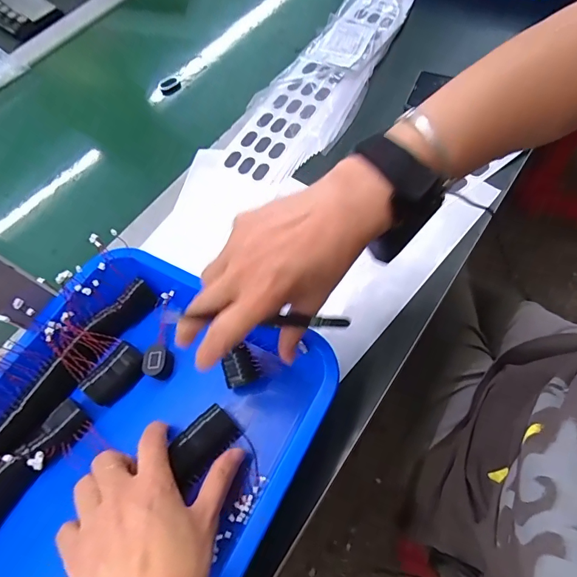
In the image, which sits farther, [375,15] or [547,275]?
[547,275]

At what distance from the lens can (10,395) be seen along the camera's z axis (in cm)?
37.8

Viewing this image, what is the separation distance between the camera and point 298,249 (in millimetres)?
270

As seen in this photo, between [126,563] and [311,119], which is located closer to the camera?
[126,563]

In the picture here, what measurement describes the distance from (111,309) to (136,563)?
0.222 m

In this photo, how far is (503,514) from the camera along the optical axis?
0.965 ft

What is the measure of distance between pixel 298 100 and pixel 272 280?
1.125ft

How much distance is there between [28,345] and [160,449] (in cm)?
15.8

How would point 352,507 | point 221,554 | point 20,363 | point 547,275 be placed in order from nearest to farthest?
point 221,554
point 20,363
point 352,507
point 547,275

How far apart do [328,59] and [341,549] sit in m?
0.957

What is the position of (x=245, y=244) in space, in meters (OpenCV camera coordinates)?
(-0.025, -0.029, 0.280)

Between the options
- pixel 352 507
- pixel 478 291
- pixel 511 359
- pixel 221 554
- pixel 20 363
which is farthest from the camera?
pixel 352 507

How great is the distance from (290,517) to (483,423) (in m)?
0.216

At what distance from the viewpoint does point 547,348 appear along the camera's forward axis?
45.5cm

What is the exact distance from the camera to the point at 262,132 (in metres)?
0.516

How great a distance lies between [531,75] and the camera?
248mm

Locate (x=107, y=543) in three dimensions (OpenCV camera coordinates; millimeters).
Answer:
(-107, 157, 267)

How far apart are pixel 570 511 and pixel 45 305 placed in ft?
1.387

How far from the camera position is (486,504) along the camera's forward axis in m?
0.354

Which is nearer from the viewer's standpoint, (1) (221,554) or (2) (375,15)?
(1) (221,554)

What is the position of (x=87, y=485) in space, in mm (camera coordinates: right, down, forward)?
(-136, 138, 307)

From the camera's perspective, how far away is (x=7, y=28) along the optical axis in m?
0.702

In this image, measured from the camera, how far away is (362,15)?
0.578 metres
